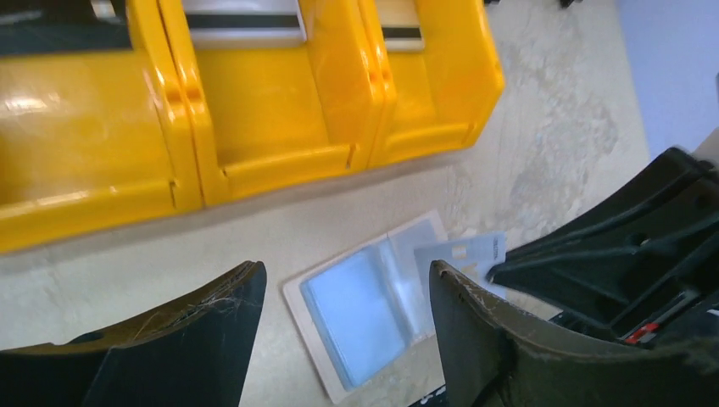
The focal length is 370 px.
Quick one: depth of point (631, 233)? Point (631, 233) sits about 7.8 inches away.
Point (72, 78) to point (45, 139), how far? Best guess: 1.6 inches.
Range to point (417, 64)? The depth is 13.9 inches.
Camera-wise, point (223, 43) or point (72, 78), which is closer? Point (72, 78) is the nearer one.
